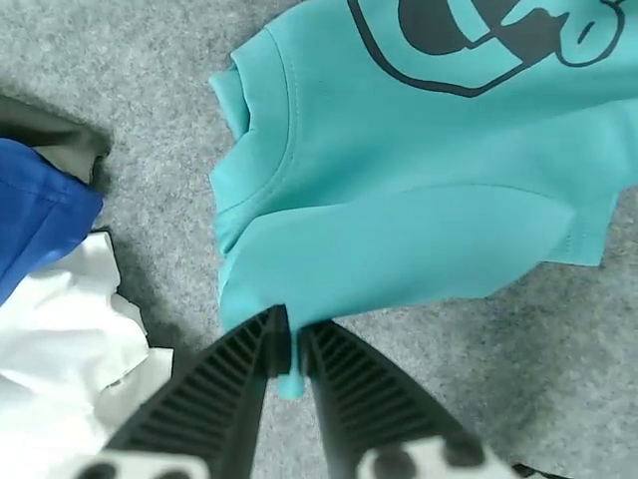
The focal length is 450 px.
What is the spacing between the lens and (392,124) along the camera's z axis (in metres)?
0.206

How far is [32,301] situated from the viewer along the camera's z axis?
215 millimetres

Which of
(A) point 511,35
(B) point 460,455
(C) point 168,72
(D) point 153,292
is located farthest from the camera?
(D) point 153,292

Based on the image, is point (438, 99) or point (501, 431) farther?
point (501, 431)

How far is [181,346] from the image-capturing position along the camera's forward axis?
26.2 cm

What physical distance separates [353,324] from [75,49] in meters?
0.207

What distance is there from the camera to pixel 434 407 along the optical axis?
0.288 feet

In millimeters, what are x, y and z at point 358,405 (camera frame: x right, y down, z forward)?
(8, 34, 92)

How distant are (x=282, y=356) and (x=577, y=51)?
18.6 cm

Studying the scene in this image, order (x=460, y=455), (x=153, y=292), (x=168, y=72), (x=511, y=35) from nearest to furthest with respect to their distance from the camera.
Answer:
(x=460, y=455) < (x=511, y=35) < (x=168, y=72) < (x=153, y=292)

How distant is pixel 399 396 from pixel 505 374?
18.2 centimetres

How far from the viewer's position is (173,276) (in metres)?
0.254

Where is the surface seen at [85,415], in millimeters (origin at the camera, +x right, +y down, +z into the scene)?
(-103, 78, 200)

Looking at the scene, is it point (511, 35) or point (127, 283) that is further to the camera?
point (127, 283)

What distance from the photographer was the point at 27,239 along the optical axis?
198mm

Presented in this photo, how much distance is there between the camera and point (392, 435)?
0.273 feet

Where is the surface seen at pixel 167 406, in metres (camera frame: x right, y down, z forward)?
(-0.029, 0.032, 0.088)

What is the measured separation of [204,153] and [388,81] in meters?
0.101

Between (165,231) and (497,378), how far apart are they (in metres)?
0.200

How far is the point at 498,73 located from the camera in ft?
0.668

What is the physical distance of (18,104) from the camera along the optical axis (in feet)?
0.773

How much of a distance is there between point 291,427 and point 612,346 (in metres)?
0.181

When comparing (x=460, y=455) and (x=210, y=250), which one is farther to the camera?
(x=210, y=250)
